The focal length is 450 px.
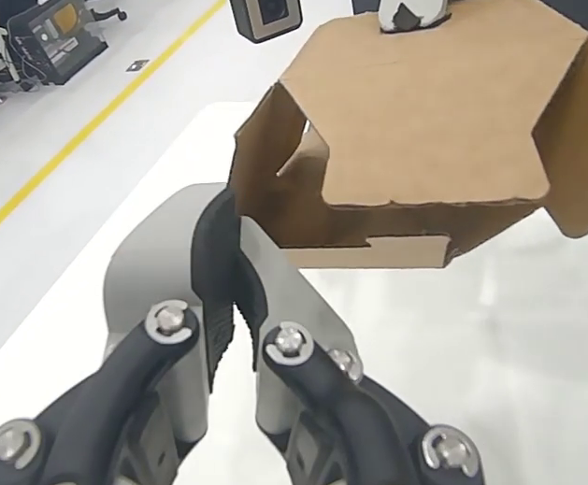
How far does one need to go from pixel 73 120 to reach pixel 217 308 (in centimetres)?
252.3

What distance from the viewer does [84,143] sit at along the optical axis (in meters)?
2.060

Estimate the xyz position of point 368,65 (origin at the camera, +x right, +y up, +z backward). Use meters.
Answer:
(0.023, 0.055, -0.141)

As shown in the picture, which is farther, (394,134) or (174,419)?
(394,134)

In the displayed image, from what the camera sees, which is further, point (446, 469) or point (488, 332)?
point (488, 332)

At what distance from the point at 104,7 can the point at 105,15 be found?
0.434 metres

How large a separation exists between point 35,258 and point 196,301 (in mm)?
1789

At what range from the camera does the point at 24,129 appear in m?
2.320

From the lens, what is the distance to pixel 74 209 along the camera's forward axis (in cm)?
173.3

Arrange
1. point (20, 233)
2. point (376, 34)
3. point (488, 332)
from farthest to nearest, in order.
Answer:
point (20, 233) → point (488, 332) → point (376, 34)

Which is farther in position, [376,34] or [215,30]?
[215,30]

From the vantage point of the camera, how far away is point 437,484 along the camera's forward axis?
0.233ft

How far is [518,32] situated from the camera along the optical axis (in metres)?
0.138

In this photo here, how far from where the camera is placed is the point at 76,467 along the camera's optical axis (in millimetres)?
60

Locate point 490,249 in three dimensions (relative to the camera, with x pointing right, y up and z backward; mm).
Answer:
(169, -6, -412)

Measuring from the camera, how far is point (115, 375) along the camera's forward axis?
0.243 ft

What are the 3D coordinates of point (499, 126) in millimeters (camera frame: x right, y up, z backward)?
(48, 27, -111)

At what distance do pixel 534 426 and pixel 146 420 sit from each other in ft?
1.037

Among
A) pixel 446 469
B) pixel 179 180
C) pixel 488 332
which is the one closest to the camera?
pixel 446 469

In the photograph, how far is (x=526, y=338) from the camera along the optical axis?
14.00 inches

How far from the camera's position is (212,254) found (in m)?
0.108

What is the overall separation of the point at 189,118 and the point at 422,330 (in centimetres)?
180.5

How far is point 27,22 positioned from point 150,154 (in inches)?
56.71
